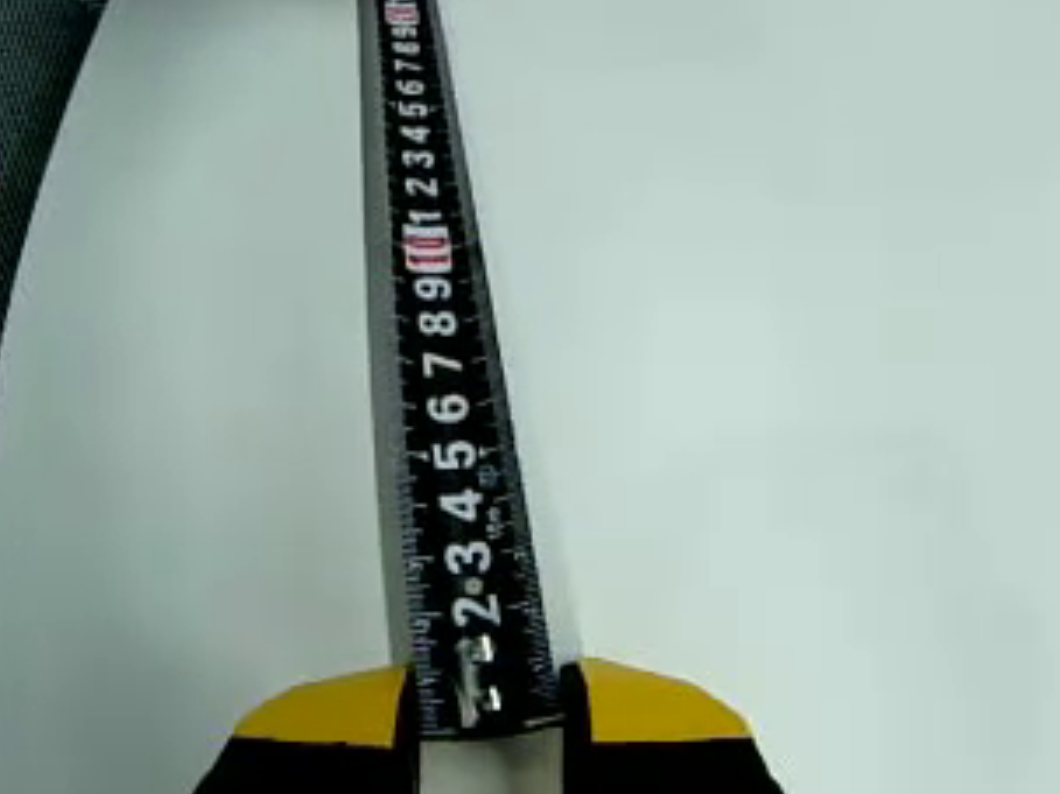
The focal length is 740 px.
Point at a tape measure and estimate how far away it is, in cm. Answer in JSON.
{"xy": [453, 487], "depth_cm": 13.8}
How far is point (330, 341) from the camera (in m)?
0.16
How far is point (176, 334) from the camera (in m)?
0.17
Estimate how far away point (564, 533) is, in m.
0.14
